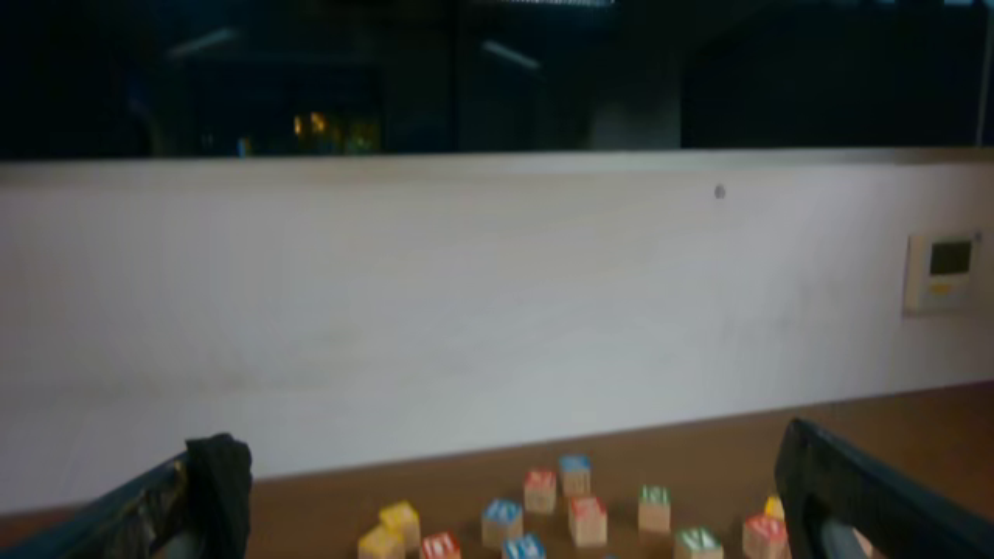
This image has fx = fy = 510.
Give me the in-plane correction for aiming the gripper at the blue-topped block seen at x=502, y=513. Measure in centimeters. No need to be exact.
right by 0 / down by 34
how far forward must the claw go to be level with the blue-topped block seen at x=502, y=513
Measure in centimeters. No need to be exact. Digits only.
27
